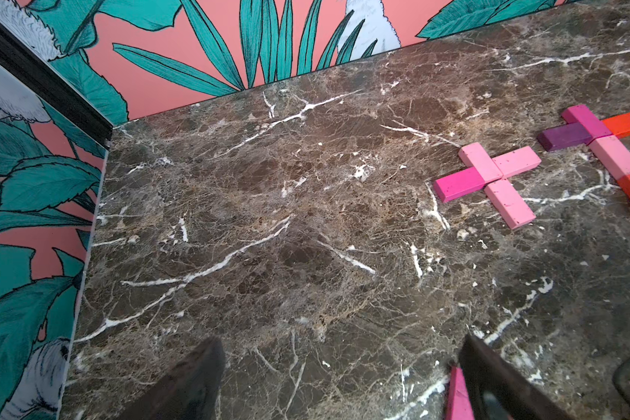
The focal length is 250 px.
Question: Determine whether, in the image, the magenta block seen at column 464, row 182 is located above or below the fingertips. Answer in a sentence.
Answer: The magenta block seen at column 464, row 182 appears above the fingertips in the image.

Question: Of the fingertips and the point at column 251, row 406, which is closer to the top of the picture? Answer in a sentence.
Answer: The fingertips are nearer the top of the picture than the point at column 251, row 406.

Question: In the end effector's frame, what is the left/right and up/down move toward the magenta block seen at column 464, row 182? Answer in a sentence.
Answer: In the gripper's frame, pointing the fingers straight at the magenta block seen at column 464, row 182 calls for a shift of 16.9 centimetres to the right and 3.8 centimetres down.

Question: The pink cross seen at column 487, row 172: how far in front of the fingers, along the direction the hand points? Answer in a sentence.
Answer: Only counting the approach direction, the pink cross seen at column 487, row 172 is forward of the fingertip plane by 26.6 centimetres.

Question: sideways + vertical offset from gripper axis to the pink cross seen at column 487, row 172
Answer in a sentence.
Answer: The alignment correction needed for the pink cross seen at column 487, row 172 in the tool frame is 20.2 centimetres to the right and 2.8 centimetres down.

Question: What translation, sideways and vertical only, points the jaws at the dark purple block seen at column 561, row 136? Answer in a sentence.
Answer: The horizontal and vertical correction to target the dark purple block seen at column 561, row 136 is 32.3 centimetres to the right and 0.9 centimetres up.

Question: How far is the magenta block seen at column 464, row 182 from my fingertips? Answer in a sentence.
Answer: The magenta block seen at column 464, row 182 is located 31.0 centimetres from the end effector's fingertips.

